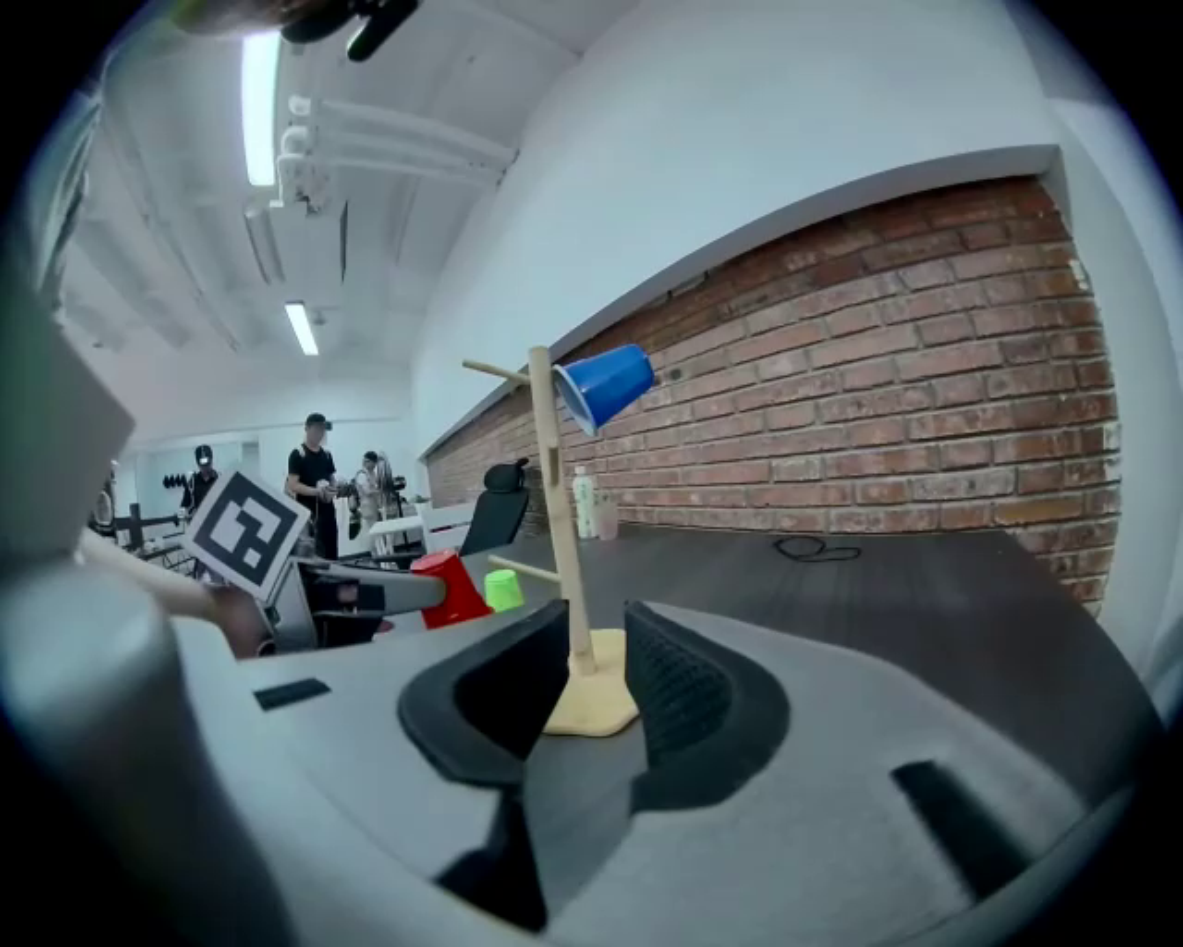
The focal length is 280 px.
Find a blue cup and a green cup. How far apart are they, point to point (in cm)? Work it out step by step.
Blue cup: at (597, 385), depth ≈ 23.3 cm
Green cup: at (503, 592), depth ≈ 37.9 cm
Offset across the image ≈ 29.1 cm
Depth offset = 37.9 − 23.3 = 14.6 cm
Distance = √(offset across the image² + depth offset²) = √(29.1² + 14.6²) = 32.6 cm
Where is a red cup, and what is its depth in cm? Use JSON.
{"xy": [463, 603], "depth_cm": 21.1}
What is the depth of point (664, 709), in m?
0.075
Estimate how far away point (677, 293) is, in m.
0.718
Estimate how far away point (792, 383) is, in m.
0.536
